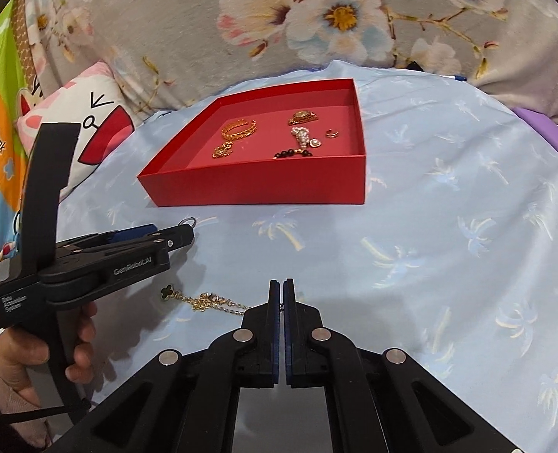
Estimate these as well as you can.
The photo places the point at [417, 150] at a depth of twenty-four centimetres.
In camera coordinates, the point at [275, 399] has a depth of eleven centimetres.
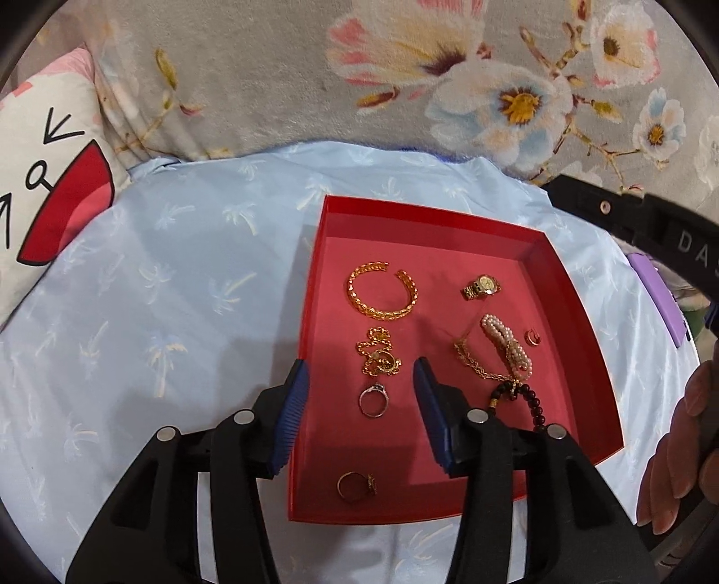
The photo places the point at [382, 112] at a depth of thirty-one centimetres.
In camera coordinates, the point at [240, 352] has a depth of nineteen centimetres.
